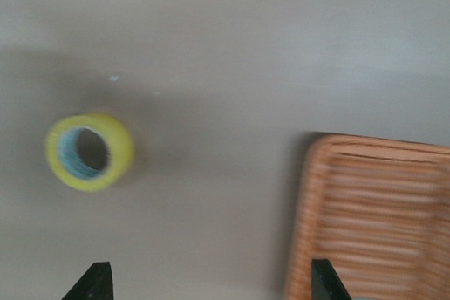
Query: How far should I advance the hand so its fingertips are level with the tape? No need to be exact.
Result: 32 centimeters
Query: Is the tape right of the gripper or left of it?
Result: left
